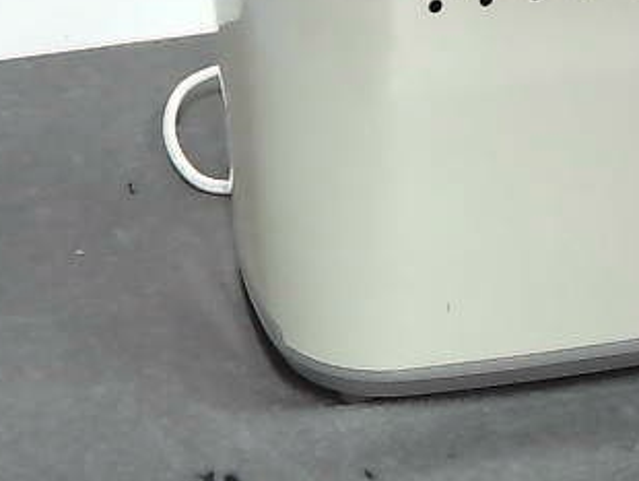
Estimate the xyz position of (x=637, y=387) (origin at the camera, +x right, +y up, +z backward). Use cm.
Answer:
(11.2, -5.2, -34.3)

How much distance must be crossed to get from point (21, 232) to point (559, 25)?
30.9cm

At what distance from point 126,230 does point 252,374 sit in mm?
147

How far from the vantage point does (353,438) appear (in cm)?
32.5

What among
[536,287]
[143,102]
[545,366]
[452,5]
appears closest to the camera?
[452,5]

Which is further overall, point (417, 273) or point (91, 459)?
point (91, 459)

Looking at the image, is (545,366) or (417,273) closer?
(417,273)

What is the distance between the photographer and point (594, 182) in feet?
0.96

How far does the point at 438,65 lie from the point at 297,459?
13.8 centimetres

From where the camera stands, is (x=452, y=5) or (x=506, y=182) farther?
(x=506, y=182)

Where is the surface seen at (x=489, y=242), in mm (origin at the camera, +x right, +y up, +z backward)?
(52, -1, -297)

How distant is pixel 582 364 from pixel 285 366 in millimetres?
107

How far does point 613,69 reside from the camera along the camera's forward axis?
0.908 feet

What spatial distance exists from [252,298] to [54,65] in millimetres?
421

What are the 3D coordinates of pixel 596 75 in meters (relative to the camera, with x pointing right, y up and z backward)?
(0.076, 0.045, -0.276)

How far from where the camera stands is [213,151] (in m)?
0.55

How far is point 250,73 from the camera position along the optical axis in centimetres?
29.3

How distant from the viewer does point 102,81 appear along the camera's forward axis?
0.68 m

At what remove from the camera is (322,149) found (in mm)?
282

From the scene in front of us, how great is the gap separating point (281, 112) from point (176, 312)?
145 millimetres

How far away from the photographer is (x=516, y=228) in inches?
11.69

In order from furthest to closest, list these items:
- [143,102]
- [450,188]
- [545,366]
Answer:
[143,102] > [545,366] > [450,188]

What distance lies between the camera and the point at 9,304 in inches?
16.38
